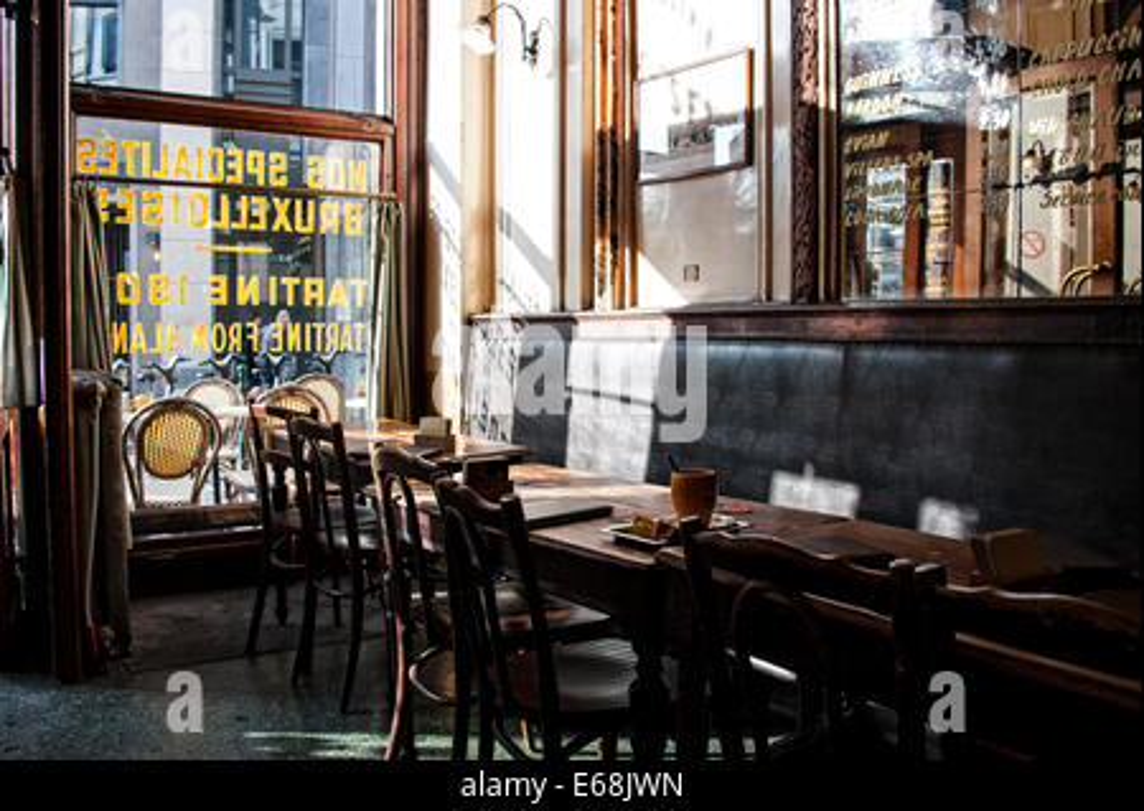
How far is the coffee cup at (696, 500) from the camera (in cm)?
242.0
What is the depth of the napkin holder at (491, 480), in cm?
274.6
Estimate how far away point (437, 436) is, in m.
3.947
